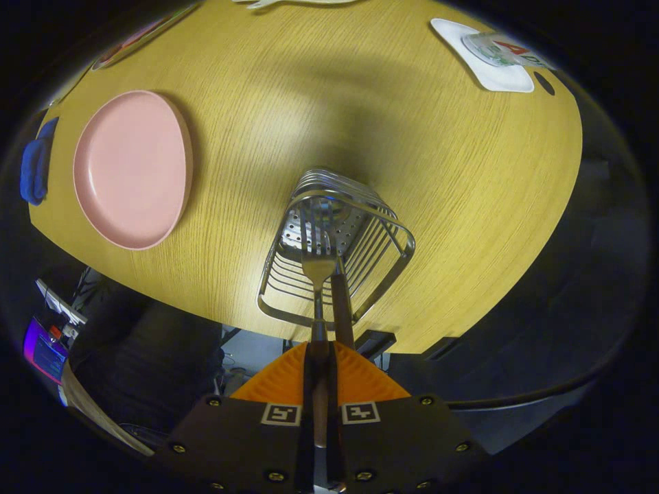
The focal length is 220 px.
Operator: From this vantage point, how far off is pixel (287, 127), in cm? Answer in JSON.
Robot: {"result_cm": 16.8}
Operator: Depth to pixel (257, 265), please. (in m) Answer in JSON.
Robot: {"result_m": 0.242}
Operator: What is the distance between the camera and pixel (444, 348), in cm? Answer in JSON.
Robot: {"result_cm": 34.7}
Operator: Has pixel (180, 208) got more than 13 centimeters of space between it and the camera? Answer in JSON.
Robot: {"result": true}
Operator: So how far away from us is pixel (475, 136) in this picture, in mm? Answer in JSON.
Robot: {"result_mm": 166}
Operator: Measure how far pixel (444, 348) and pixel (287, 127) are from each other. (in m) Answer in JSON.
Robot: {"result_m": 0.461}
